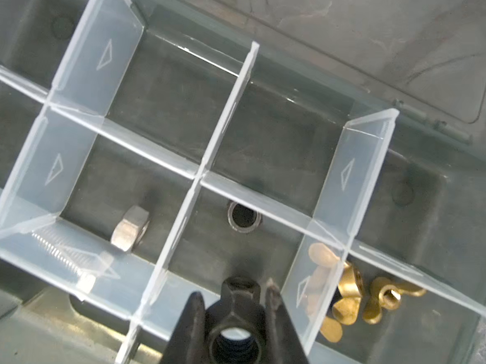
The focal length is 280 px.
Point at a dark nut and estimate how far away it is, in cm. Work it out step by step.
Position in the image: (243, 218)
Edge pixels: (227, 212), (257, 226)
Size in the image = √((257 − 227)² + (226 − 212)²) = 33 px
True size ≈ 2.0 cm
Depth = focal length × true size / size in the image = 280 × 2.0 / 33 = 17.0 cm
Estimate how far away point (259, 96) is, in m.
0.179
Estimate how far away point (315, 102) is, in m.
0.176
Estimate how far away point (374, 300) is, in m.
0.170
